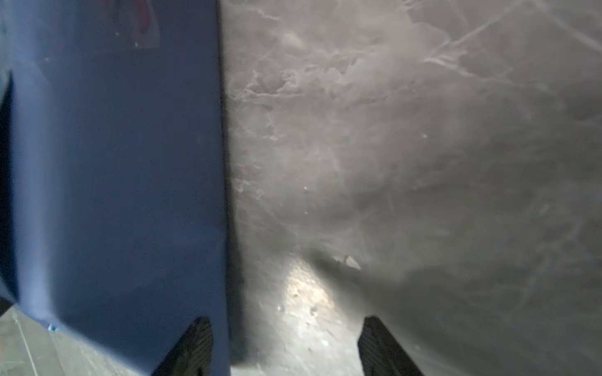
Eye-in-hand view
1. From the camera, how far is pixel (590, 278)? Reply in plain English.
Close to 8.7 centimeters.
2. Compute the depth of pixel (258, 260) in camera coordinates. Reply in plain English.
I'd say 13.5 centimeters.
3. What's the camera depth reading for pixel (597, 254)? Reply in plain English.
It's 8.6 centimeters away.
4. In this picture, how far from the camera is pixel (261, 4)? Reply in plain English.
Approximately 12.1 centimeters.
5. Quick one: depth of pixel (529, 239)? Reply in plain English.
Somewhere near 9.2 centimeters.
6. Quick one: depth of pixel (183, 49)? Reply in plain English.
Somewhere near 11.0 centimeters.
7. What is the distance between the camera and pixel (396, 278)? Reply in plain English.
That's 10.9 centimeters.
